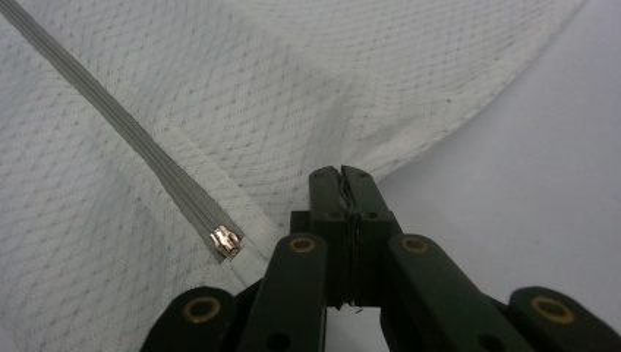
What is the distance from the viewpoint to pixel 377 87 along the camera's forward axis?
6.37 inches

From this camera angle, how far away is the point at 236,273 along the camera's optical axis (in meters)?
0.104

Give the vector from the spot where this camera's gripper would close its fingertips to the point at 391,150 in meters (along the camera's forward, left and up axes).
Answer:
(0.019, -0.025, 0.017)

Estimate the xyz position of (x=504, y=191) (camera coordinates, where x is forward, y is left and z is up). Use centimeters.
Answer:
(14.1, -8.6, -0.7)

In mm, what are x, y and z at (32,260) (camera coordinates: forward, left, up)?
(117, 102, -31)

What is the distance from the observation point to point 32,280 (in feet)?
0.365

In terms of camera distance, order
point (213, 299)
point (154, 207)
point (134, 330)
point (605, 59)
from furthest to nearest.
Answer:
point (605, 59), point (154, 207), point (134, 330), point (213, 299)

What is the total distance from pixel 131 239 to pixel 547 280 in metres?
0.166

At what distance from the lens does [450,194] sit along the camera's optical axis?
14.1cm

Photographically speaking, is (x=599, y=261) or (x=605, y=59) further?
(x=605, y=59)

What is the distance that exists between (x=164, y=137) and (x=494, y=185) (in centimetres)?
15.2

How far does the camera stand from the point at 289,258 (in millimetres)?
67

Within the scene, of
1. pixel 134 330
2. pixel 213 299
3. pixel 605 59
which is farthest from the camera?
pixel 605 59

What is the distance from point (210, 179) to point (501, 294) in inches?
4.98

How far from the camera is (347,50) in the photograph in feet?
0.568

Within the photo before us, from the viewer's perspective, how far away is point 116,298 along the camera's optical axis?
108 mm

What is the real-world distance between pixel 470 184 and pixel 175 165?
0.130 meters

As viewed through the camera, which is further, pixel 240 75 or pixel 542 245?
pixel 240 75

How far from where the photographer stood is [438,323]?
0.050 metres

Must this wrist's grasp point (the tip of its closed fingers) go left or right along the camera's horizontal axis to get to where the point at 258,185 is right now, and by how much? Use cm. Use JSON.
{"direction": "left", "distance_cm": 3.0}

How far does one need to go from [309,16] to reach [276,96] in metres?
0.060

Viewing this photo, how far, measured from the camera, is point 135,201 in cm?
13.0

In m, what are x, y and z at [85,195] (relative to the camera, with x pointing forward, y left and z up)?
(0.135, 0.096, -0.009)

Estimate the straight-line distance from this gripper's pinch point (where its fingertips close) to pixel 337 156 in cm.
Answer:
2.8

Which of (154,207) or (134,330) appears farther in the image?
(154,207)

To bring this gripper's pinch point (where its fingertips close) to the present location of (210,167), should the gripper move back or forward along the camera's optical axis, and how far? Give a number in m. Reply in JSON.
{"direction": "forward", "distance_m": 0.023}

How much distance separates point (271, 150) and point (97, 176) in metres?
0.077
